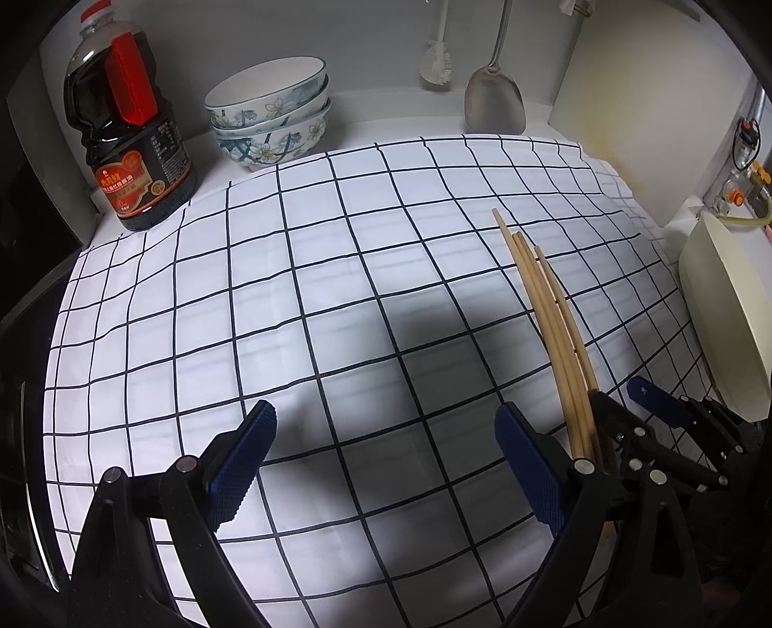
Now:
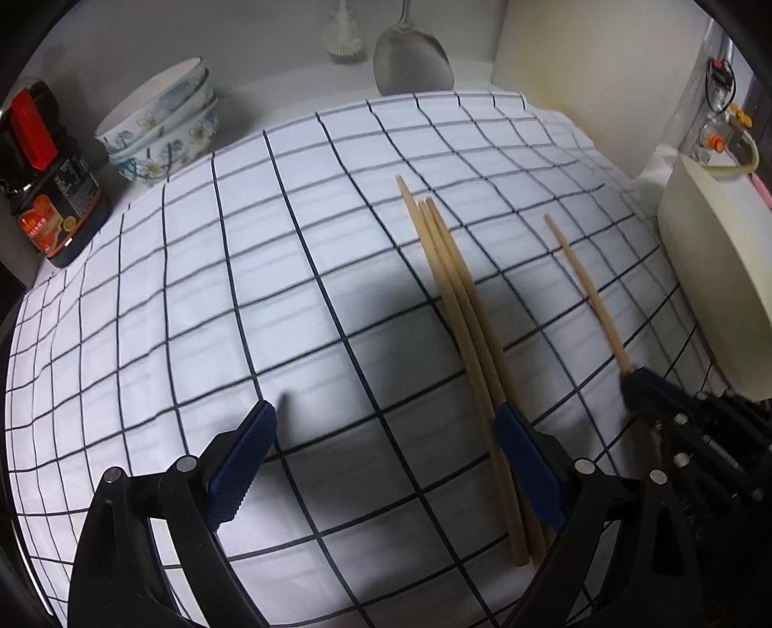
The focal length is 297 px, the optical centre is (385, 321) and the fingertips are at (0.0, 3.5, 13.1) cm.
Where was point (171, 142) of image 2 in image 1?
[292, 133]
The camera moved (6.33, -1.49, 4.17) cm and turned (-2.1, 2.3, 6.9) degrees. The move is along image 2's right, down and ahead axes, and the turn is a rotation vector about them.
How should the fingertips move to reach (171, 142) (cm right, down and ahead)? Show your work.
In image 1: (292, 133)
Lens distortion: too large to triangulate
Estimated depth ~ 15.6 cm
Right of the camera ~ -17.0 cm
Down from the camera ~ -14.3 cm
Offset = (right, down, depth) - fingertips = (-17.0, -14.3, 15.6) - (0.0, 3.5, 13.1) = (-17.0, -17.8, 2.5) cm
Between the fingers? no
